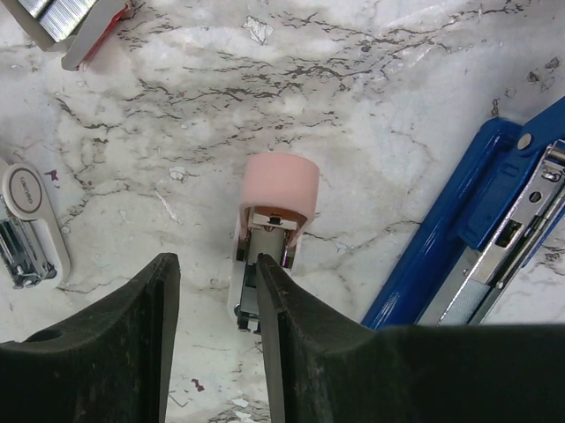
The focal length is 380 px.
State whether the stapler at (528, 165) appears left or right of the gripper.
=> right
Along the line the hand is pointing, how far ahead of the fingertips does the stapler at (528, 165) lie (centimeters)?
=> 1.4 cm
